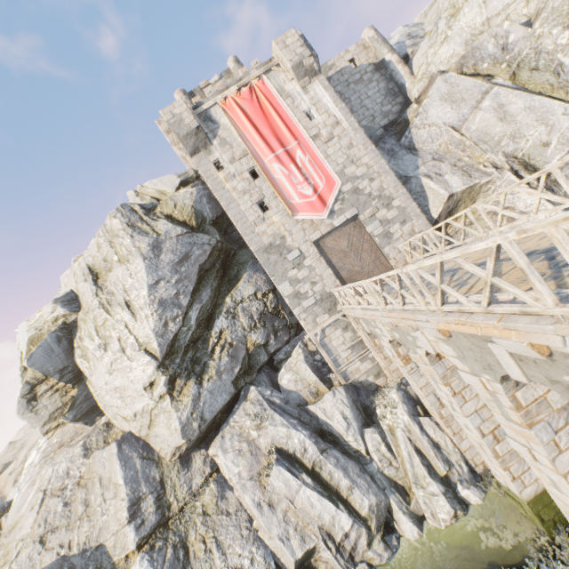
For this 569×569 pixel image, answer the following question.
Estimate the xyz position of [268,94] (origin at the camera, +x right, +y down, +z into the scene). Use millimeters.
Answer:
(-939, -10842, 16250)

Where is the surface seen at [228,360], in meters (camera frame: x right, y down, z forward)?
(-3.01, 4.12, 15.42)

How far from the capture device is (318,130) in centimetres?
1620

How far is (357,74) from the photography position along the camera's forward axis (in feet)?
64.4

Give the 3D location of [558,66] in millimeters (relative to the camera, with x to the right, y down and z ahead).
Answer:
(13866, -11034, 14383)

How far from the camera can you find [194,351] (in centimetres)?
1538

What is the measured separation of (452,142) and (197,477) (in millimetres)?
22827

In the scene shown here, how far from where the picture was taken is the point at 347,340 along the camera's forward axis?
15352mm

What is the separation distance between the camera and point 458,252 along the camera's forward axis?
4.06m

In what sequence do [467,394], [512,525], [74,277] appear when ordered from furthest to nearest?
1. [74,277]
2. [512,525]
3. [467,394]

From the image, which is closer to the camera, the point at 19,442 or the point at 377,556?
the point at 377,556

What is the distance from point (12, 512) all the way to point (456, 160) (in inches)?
1282

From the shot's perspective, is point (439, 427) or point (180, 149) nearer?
point (439, 427)

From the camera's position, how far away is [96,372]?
54.9 ft

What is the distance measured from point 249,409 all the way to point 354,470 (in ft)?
18.5

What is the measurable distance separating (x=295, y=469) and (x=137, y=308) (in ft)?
36.8

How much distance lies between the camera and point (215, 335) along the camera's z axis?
51.2 feet

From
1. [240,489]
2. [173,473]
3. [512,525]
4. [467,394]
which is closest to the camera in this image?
[467,394]

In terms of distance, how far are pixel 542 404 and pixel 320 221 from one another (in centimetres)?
1210

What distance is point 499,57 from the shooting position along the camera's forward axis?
16062 mm

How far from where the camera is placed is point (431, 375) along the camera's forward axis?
30.6 ft

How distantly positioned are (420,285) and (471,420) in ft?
19.2

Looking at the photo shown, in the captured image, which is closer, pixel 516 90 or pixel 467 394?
pixel 467 394
